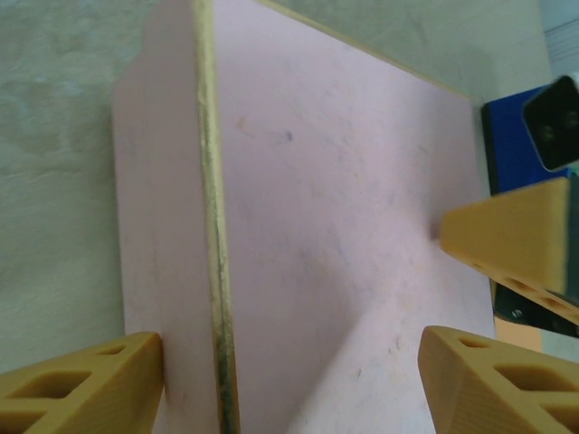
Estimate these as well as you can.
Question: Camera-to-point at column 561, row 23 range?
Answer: Roughly 535mm

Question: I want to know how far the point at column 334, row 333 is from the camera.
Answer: Roughly 97mm

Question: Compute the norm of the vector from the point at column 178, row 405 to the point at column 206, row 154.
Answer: Roughly 62mm

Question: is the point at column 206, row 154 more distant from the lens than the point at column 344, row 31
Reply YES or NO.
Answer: NO

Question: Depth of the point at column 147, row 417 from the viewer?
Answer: Roughly 85mm

